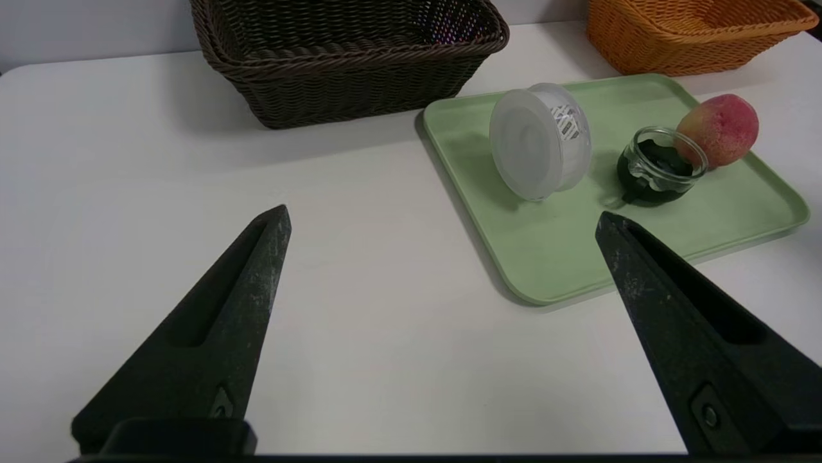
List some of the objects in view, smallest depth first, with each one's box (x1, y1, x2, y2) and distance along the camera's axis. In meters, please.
1. dark brown wicker basket: [190, 0, 509, 129], 0.350 m
2. white plastic container: [489, 84, 591, 201], 0.371 m
3. green tray: [424, 75, 810, 305], 0.388 m
4. peach: [676, 94, 759, 168], 0.440 m
5. small glass jar: [616, 127, 708, 206], 0.445 m
6. orange wicker basket: [588, 0, 818, 76], 0.491 m

